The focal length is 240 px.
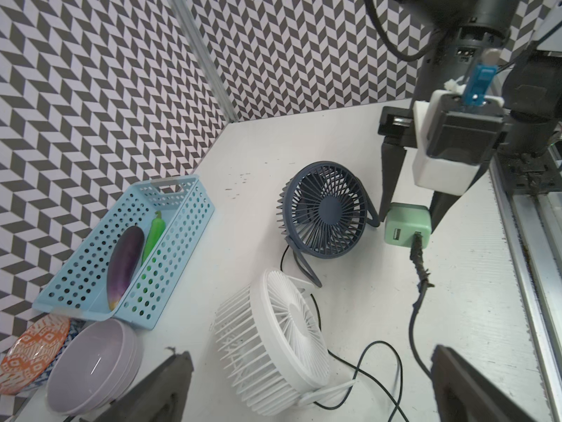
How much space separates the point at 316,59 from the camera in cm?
65.0

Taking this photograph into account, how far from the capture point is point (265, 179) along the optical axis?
54.2 cm

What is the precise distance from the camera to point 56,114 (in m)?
0.45

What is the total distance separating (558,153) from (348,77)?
18.04 inches

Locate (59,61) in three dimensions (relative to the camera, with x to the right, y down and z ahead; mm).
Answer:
(-406, -255, 450)

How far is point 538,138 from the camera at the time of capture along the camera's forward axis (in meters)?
0.34

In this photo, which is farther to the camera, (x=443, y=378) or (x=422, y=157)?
(x=422, y=157)

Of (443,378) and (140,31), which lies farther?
(140,31)

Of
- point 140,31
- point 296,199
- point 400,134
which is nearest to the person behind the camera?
point 400,134

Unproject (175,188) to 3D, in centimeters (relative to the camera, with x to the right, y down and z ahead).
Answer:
(-28.1, -5.4, 63.6)

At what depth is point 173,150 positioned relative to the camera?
2.212 ft

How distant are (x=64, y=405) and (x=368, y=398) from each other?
380mm

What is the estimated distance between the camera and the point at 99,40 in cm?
50.8

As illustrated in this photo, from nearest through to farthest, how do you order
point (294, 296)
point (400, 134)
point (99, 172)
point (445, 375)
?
point (445, 375) < point (400, 134) < point (294, 296) < point (99, 172)

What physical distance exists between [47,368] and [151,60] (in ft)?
2.07

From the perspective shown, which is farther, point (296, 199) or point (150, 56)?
point (150, 56)

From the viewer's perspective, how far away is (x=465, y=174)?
14.8 centimetres

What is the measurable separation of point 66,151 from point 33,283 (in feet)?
0.76

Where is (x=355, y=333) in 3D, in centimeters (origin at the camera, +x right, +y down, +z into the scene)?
(9.4, 14.5, 29.2)

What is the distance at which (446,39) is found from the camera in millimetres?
193

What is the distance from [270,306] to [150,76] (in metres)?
0.65

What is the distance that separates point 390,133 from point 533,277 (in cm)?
25.4

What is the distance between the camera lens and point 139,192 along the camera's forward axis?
1.846ft
